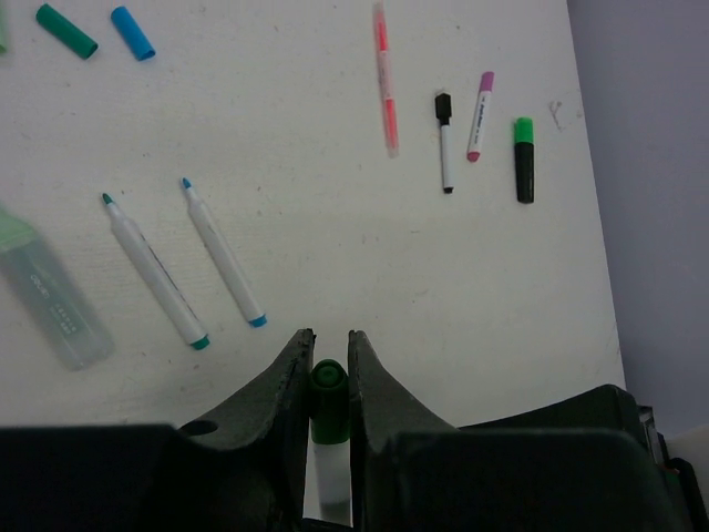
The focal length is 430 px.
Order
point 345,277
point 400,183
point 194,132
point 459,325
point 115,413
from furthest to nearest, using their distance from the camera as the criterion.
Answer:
point 459,325
point 400,183
point 345,277
point 194,132
point 115,413

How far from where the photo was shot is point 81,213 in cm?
25.3

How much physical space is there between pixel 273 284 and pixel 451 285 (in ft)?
0.637

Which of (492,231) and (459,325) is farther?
(492,231)

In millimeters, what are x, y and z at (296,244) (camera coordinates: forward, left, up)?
(337, 51, 19)

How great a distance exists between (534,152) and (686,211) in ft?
0.831

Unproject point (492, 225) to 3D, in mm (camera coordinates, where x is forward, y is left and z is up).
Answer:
(488, -148, 49)

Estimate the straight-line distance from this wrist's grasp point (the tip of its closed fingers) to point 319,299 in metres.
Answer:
0.197

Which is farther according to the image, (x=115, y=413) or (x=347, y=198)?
(x=347, y=198)

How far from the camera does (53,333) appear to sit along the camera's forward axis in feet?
0.758

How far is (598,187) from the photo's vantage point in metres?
0.700

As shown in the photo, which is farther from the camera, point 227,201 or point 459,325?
point 459,325

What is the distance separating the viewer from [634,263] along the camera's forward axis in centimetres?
66.6

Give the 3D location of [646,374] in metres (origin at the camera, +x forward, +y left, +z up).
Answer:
(0.661, -0.441, -0.162)

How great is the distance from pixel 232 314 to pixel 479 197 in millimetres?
305

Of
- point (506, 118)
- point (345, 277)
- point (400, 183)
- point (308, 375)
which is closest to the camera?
point (308, 375)

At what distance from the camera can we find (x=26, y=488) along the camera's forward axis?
0.031m

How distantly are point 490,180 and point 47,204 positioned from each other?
1.371 feet

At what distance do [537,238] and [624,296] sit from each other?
250 millimetres

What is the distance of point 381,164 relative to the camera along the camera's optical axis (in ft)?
1.308

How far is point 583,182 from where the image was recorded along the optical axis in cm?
63.3

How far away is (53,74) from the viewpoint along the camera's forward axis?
252mm

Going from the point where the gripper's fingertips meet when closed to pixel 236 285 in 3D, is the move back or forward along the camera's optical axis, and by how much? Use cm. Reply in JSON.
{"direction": "forward", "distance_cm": 15.2}

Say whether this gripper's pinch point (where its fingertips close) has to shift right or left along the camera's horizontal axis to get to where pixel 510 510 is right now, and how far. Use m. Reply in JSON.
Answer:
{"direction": "right", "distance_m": 0.019}

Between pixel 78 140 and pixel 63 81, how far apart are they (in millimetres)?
36

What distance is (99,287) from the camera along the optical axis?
0.254 metres

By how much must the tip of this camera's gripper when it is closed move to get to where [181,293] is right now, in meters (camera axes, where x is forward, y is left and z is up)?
(0.133, 0.110, 0.009)
